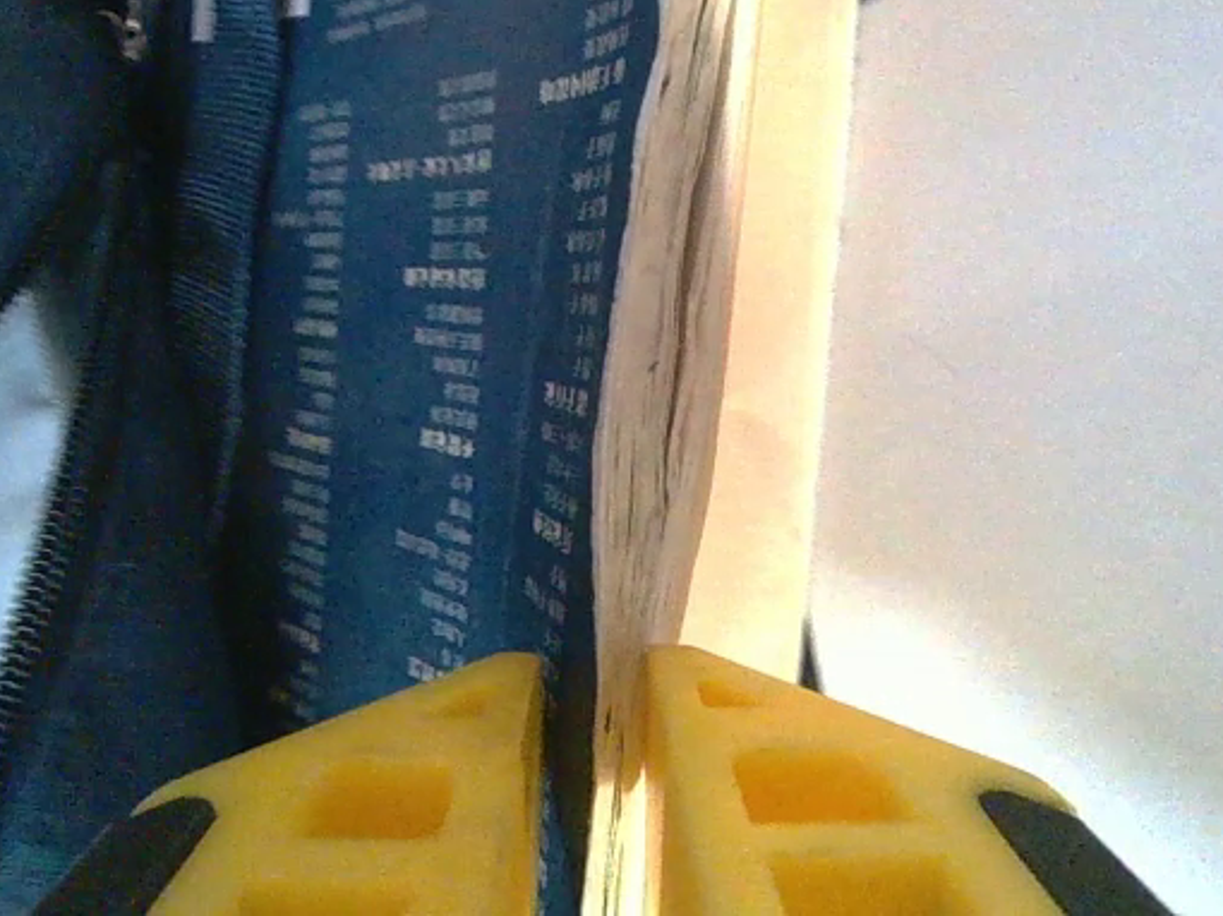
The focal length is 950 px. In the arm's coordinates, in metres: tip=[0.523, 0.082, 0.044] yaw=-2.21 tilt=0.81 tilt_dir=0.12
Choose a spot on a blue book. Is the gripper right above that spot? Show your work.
Blue book: at (452, 245)
Spot straight below the gripper: (590, 699)
Offset right in the image ~ -0.030 m
Offset up in the image ~ 0.051 m
Image right, in the arm's axes = (cos(yaw), sin(yaw)) = (cos(-2.21), sin(-2.21)) = (-0.597, -0.803)
Image up, in the arm's axes = (-sin(yaw), cos(yaw)) = (0.803, -0.597)
Move = offset right * image right + offset up * image up = -0.030 * (-0.597, -0.803) + 0.051 * (0.803, -0.597) = (0.059, -0.006) m
Goal = tip + move = (0.523, 0.082) + (0.059, -0.006) = (0.582, 0.076) m
Distance to move = sqrt(0.059**2 + (-0.006)**2) = 0.059 m
Lined up (within 0.02 m)? 0.059 >= 0.02, so no
